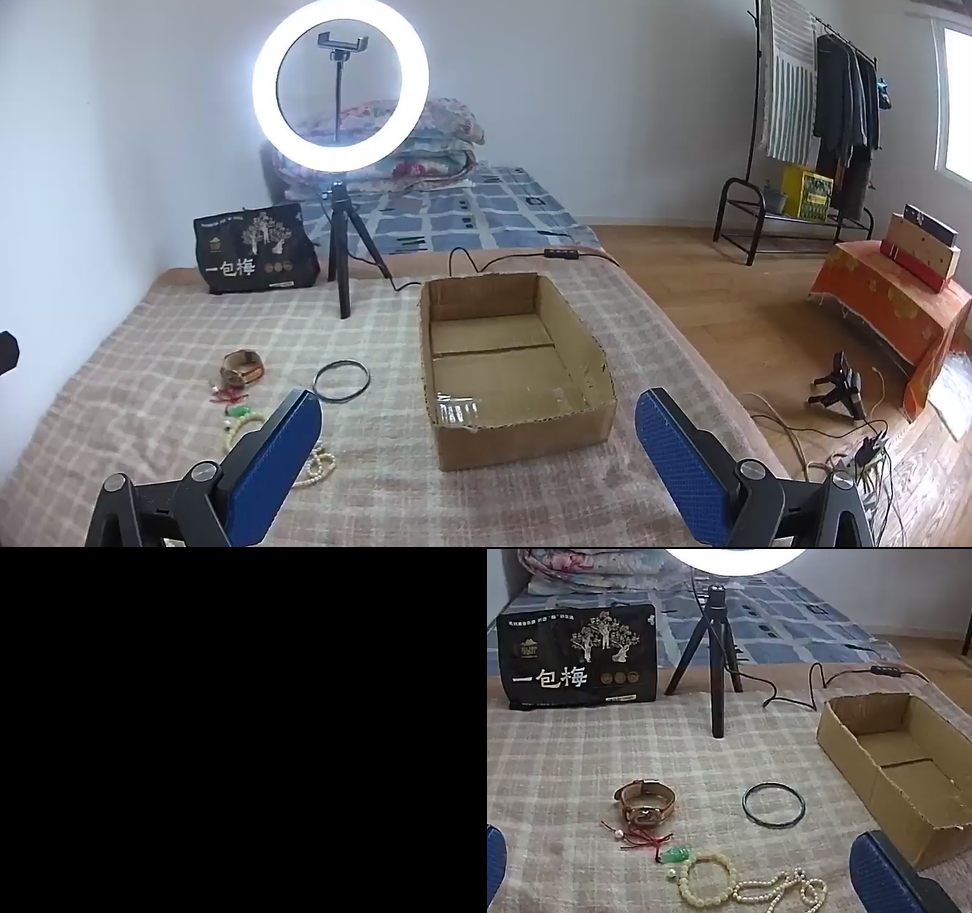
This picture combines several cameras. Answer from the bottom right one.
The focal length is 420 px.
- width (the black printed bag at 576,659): 0.146m
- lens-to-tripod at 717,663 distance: 0.576m
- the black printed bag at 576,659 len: 0.234m
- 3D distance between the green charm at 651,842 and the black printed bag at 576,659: 0.307m
